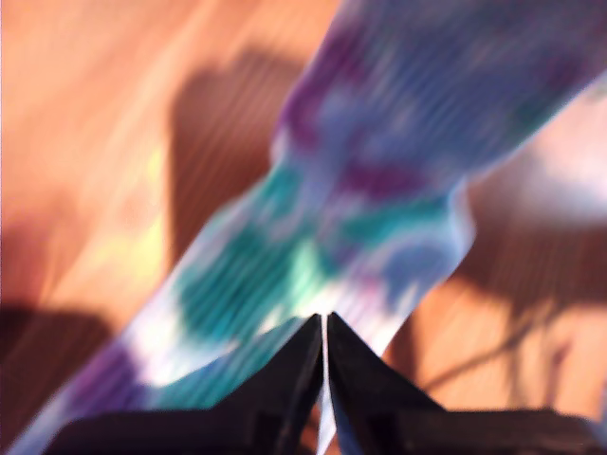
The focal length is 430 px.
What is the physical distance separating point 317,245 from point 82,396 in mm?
86

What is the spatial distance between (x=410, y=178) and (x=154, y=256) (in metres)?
0.10

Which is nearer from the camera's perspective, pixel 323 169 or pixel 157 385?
pixel 157 385

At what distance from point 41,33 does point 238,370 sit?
0.393 feet

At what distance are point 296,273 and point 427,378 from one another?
0.07 meters

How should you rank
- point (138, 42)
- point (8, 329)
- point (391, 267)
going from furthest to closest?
point (391, 267) → point (138, 42) → point (8, 329)

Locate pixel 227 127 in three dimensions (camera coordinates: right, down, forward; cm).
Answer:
(-3.0, -3.8, 15.0)

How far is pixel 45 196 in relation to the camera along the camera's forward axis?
12.5 centimetres

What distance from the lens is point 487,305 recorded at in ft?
0.62

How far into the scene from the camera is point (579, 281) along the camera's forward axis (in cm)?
21.2

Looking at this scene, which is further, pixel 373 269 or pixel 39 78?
pixel 373 269

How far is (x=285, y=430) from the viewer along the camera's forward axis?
7.4cm

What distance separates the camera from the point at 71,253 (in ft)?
0.41

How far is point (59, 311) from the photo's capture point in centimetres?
12.4

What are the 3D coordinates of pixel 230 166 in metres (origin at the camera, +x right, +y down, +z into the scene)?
(-0.029, -0.024, 0.149)

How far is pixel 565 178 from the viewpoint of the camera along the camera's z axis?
0.22 meters

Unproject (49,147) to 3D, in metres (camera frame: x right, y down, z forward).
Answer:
(-0.078, -0.026, 0.127)

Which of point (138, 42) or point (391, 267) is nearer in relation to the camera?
point (138, 42)

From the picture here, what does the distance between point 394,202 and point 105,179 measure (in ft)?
0.33

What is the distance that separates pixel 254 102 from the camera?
15.5cm

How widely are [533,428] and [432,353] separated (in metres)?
0.12

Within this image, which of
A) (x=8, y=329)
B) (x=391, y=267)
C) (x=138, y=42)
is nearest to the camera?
(x=8, y=329)

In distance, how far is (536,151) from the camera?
0.21m
